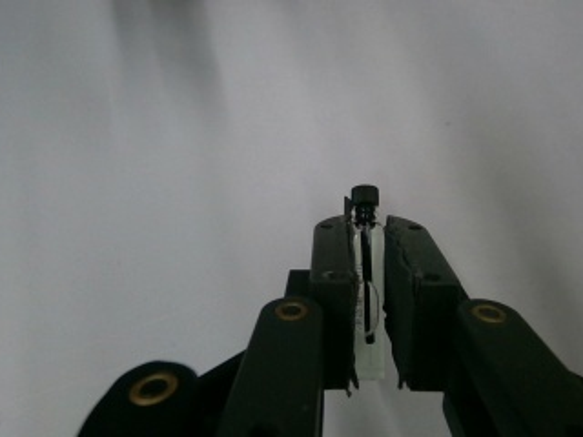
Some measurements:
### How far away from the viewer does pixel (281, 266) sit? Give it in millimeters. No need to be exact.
136

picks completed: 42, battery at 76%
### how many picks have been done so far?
42 picks have been completed so far.

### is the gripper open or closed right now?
mostly closed, gripping something

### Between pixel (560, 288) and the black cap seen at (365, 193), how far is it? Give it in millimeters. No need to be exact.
83

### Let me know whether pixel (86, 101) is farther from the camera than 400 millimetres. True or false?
False.

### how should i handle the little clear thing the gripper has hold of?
hold it gently but firmly and keep it upright, since it could crack or slip if squeezed too hard.

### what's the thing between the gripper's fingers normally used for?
it looks like a small vial, which is normally used to hold a little bit of liquid.

